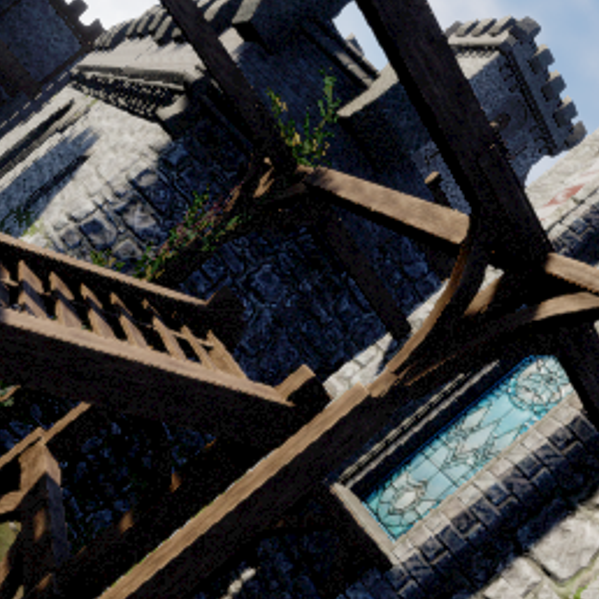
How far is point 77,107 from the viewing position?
29844 millimetres

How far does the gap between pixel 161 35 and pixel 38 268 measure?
17.5 meters

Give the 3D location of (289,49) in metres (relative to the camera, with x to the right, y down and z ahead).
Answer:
(-0.27, -5.11, 15.65)

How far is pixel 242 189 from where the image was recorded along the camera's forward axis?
1110 centimetres

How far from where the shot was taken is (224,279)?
15.2 meters

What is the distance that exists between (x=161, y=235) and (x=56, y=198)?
14.2 ft

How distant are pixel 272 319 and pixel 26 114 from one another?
34.3 m

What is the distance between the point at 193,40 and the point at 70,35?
52.7 metres

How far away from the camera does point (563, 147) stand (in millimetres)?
64511

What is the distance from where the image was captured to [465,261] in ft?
19.5

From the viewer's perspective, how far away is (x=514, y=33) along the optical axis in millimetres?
60215

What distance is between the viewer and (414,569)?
8361 millimetres

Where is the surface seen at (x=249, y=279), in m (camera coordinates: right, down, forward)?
(-1.08, -0.37, 15.44)

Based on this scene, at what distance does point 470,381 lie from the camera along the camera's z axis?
1092 cm

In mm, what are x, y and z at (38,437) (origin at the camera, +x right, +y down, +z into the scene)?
(-3490, 1852, 9622)

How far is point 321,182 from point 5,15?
2140 inches

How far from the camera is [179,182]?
15603mm
